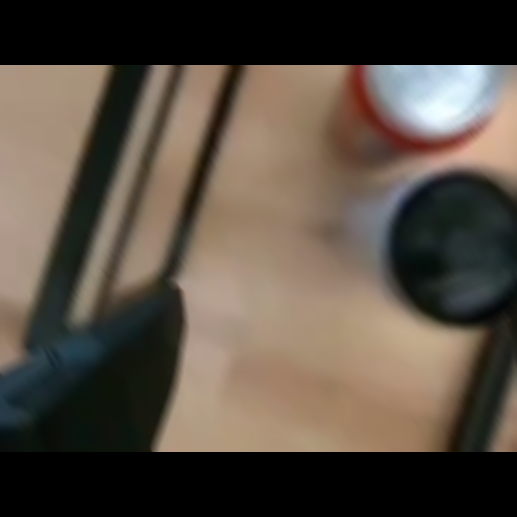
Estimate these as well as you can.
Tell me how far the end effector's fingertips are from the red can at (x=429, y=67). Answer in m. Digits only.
0.129

